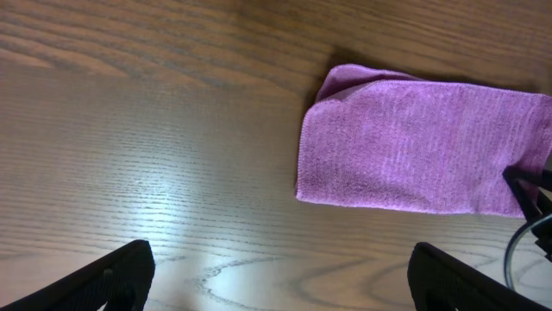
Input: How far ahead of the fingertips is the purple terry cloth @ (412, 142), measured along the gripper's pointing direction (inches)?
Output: ~8.5 in
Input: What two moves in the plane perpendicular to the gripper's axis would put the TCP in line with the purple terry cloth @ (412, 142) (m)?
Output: Right 0.150 m / down 0.051 m
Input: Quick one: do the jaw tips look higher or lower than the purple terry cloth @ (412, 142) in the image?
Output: Lower
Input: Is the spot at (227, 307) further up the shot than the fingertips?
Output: No
